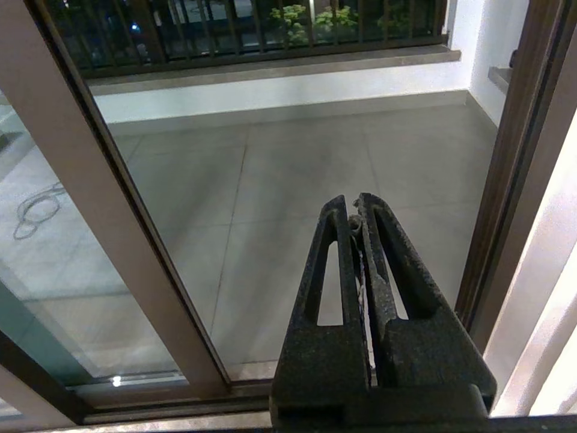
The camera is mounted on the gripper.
point column 44, row 161–point column 76, row 106 distance (meters)	0.125
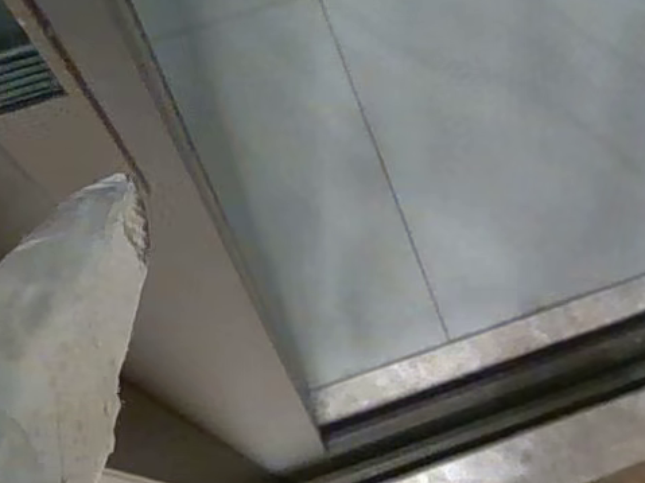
point column 616, row 425–the dark floor track at column 556, row 358 distance (meters)	0.122
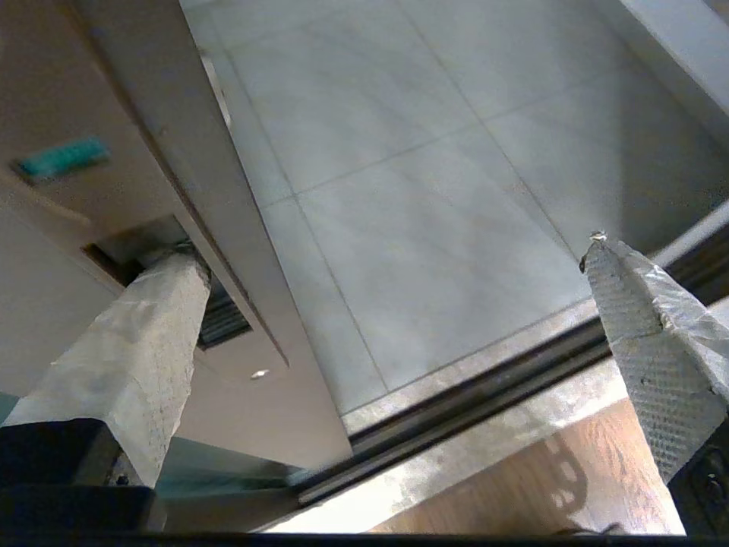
the track at column 477, row 396–point column 625, row 452 distance (meters)	0.350
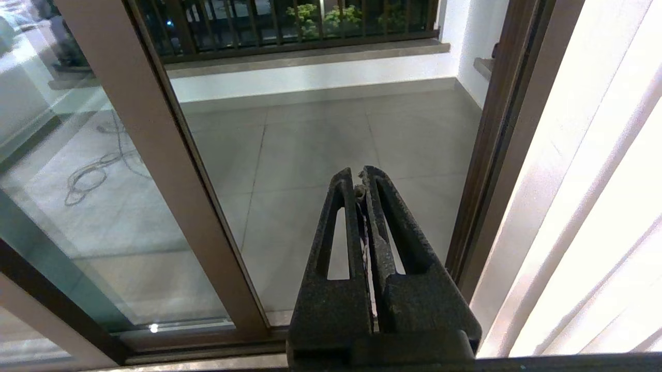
point column 111, row 86–the dark door jamb at column 492, row 154 distance (meters)	0.606
